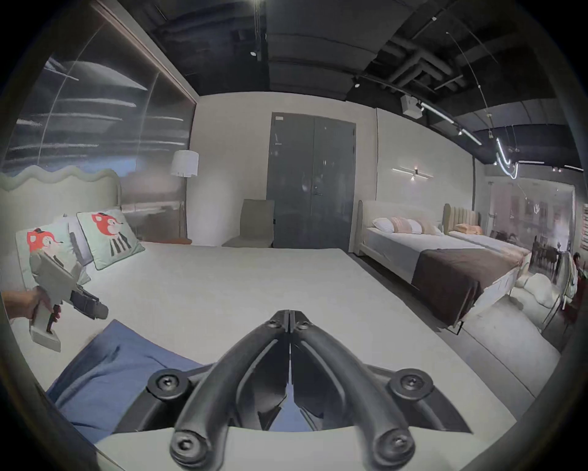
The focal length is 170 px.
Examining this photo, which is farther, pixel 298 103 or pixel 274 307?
pixel 298 103

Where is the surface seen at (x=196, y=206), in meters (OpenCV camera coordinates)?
(-1.572, -0.487, 2.497)

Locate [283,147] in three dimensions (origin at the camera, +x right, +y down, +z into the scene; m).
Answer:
(-0.169, -1.406, 2.520)

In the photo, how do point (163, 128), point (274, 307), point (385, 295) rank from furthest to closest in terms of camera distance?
point (163, 128) → point (385, 295) → point (274, 307)

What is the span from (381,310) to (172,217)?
8.743ft

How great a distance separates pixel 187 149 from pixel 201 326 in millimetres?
2952

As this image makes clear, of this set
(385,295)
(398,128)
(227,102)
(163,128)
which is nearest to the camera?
(385,295)

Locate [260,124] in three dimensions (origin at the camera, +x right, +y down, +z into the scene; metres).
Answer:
(-0.536, -1.800, 2.397)

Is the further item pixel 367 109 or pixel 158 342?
pixel 367 109

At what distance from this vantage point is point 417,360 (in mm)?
288

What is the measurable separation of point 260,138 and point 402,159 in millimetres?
2614

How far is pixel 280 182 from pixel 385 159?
196.2 centimetres

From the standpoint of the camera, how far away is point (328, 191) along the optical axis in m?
2.750

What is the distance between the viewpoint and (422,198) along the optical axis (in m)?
2.907

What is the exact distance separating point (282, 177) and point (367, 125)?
6.088 ft

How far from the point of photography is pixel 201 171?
241.8cm

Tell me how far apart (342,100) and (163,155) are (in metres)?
3.019

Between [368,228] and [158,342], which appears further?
[368,228]

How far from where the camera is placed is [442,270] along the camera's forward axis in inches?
42.09

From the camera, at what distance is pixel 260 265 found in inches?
35.42

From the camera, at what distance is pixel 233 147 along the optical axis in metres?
2.425

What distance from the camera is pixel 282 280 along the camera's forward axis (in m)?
0.742

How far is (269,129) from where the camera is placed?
2433 millimetres
